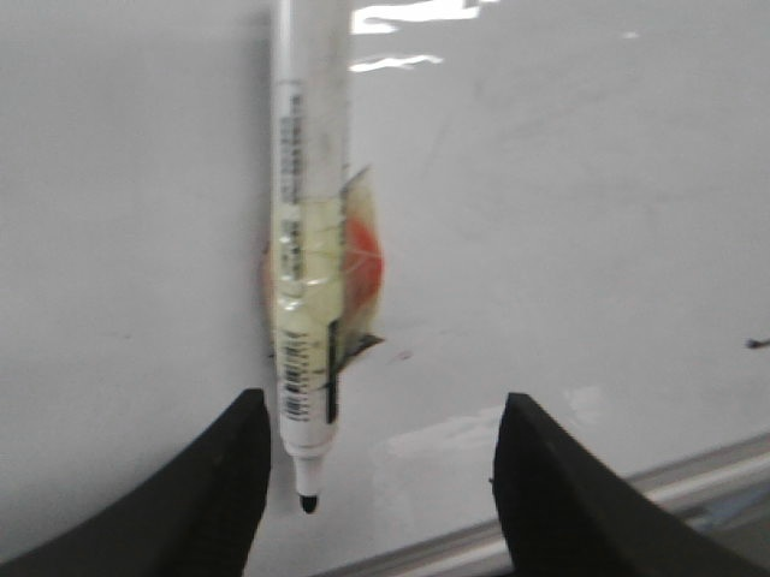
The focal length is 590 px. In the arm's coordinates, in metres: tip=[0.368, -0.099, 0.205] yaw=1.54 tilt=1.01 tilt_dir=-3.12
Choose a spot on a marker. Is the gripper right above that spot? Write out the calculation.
Marker: at (311, 30)
Spot straight below the gripper: (393, 543)
Gap right in the image: about -0.013 m
Gap up in the image: about 0.057 m
Image right, in the arm's axes = (cos(yaw), sin(yaw)) = (cos(1.54), sin(1.54)) = (0.031, 1.000)
Image up, in the arm's axes = (-sin(yaw), cos(yaw)) = (-1.000, 0.031)
Move = gap right * image right + gap up * image up = -0.013 * (0.031, 1.000) + 0.057 * (-1.000, 0.031) = (-0.057, -0.011) m
New position = tip + move = (0.368, -0.099) + (-0.057, -0.011) = (0.311, -0.110) m
Distance to move = sqrt((-0.057)^2 + (-0.011)^2) = 0.058 m
Lined up (within 0.02 m)? 0.058 >= 0.02, so no
